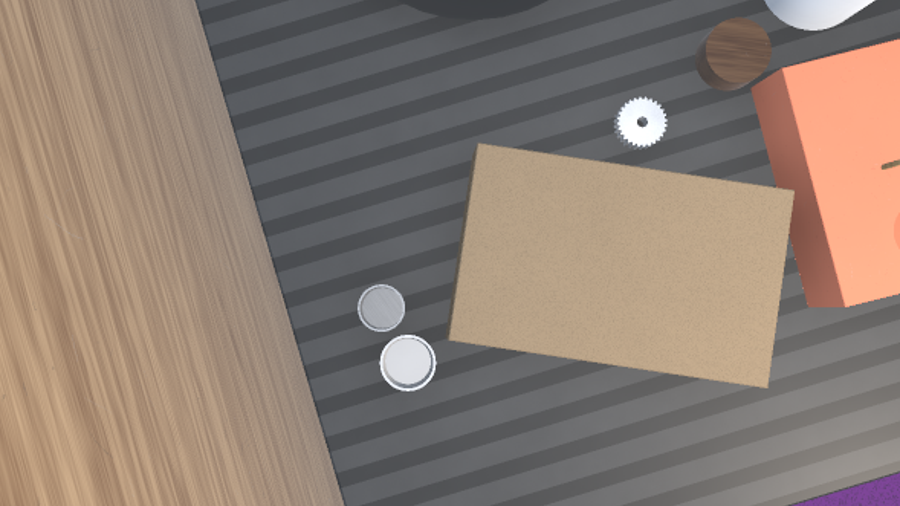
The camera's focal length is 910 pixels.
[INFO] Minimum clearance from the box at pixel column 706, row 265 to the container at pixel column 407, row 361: 1.2 cm
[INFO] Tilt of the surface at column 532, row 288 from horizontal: 0°
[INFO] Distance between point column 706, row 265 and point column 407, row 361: 21.9 cm
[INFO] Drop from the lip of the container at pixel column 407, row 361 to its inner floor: 1.8 cm
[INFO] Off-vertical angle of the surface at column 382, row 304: 90°
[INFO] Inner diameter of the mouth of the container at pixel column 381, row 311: 3.0 cm
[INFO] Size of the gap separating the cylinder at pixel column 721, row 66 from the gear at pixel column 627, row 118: 4.1 cm
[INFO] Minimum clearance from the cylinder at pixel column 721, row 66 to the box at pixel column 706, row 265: 7.5 cm
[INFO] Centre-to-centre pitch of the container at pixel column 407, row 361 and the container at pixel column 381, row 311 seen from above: 4.3 cm
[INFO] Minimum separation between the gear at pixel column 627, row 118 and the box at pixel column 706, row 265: 2.2 cm
